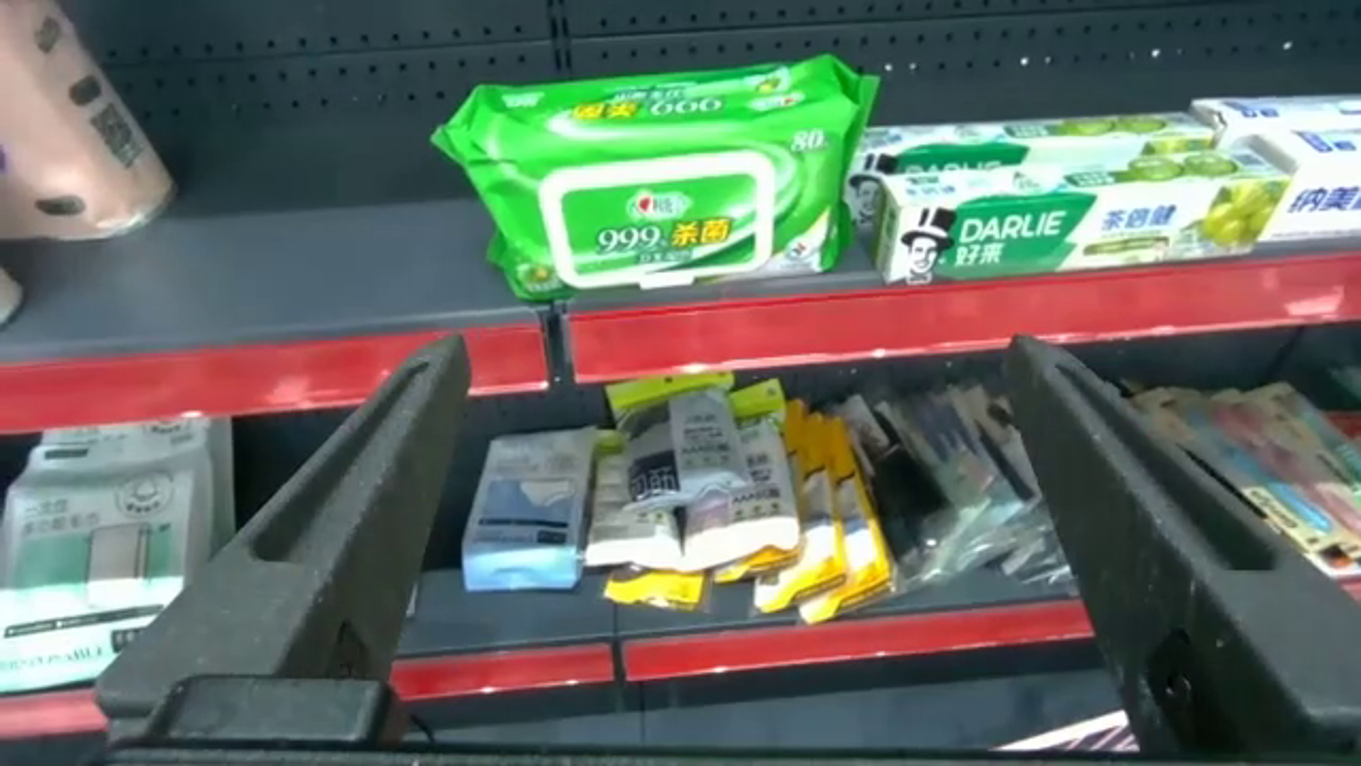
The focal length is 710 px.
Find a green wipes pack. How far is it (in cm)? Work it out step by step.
Location: (660, 177)
Opposite edges: (482, 195), (846, 163)
Apparent size = sqrt((846 - 482)^2 + (195 - 163)^2) = 365 px
Actual size ≈ 17.9 cm
Distance = focal length * actual size / apparent size = 710 * 17.9 / 365 = 34.8 cm
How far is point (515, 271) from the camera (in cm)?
40.4
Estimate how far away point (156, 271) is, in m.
0.434
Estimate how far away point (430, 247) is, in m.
0.444
